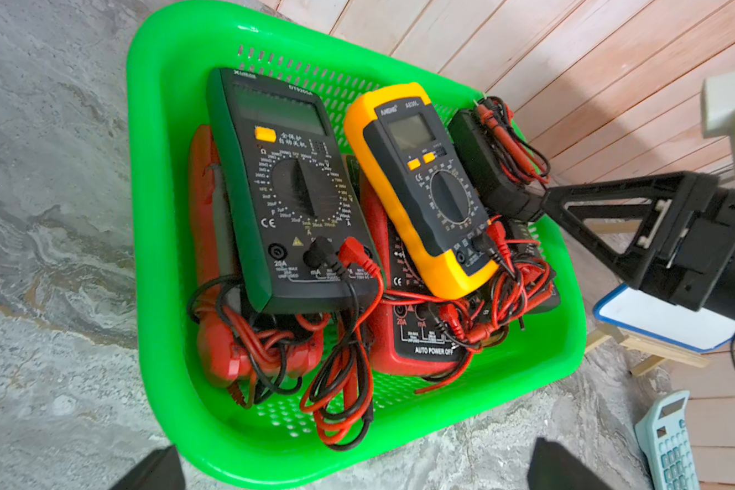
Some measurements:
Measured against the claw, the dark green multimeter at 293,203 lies left.
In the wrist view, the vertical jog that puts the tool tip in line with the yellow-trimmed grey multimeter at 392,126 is 4.5 centimeters up.
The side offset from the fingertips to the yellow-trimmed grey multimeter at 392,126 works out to 2.4 centimeters right.
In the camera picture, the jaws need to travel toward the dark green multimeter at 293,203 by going up.
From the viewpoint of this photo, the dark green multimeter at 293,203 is 21.4 centimeters away.
